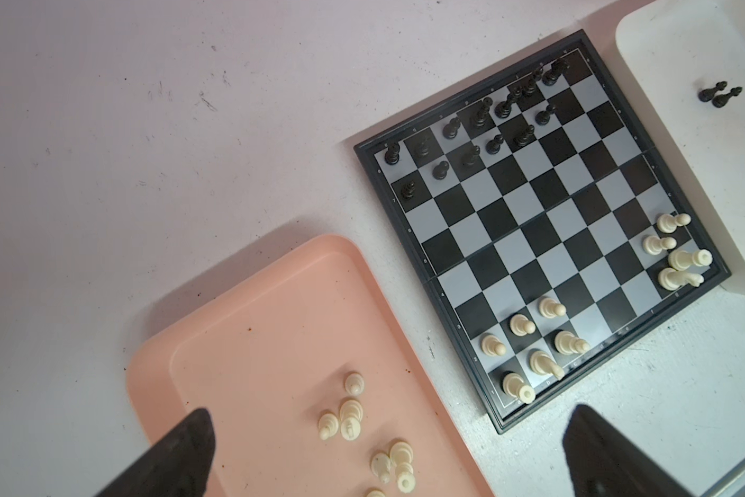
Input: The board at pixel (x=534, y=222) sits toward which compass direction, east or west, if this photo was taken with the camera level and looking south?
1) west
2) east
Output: 1
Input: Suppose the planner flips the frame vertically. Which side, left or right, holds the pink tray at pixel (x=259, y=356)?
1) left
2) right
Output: 1
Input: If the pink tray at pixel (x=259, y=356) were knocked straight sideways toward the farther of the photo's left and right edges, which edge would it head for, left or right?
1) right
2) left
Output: 1
